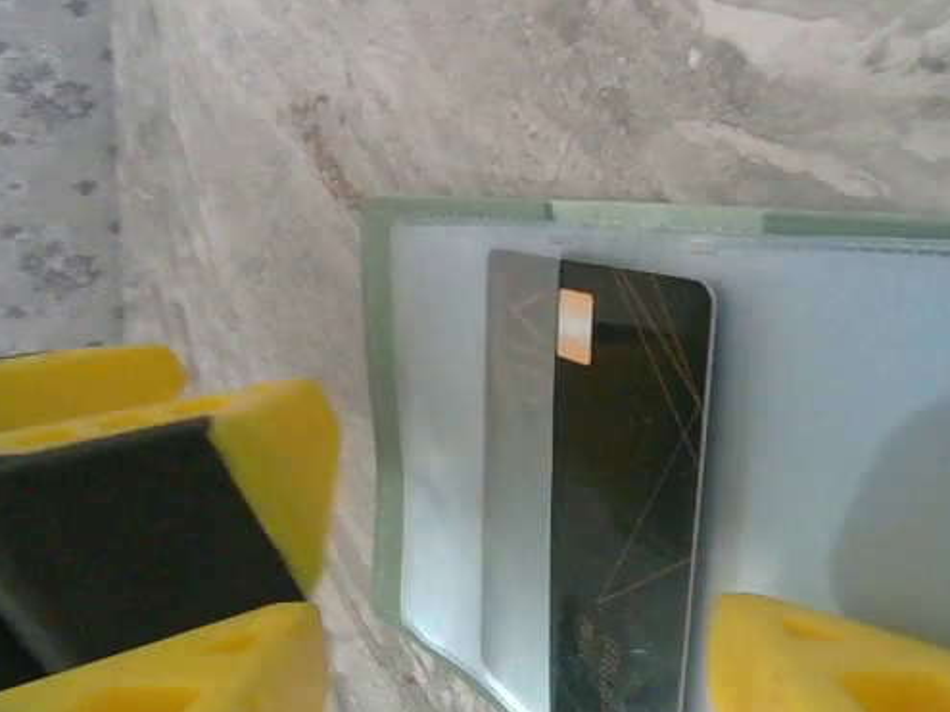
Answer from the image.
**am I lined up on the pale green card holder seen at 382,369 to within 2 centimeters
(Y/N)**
N

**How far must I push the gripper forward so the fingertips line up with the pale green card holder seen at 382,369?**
approx. 10.4 centimeters

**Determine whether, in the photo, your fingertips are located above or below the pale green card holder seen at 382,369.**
below

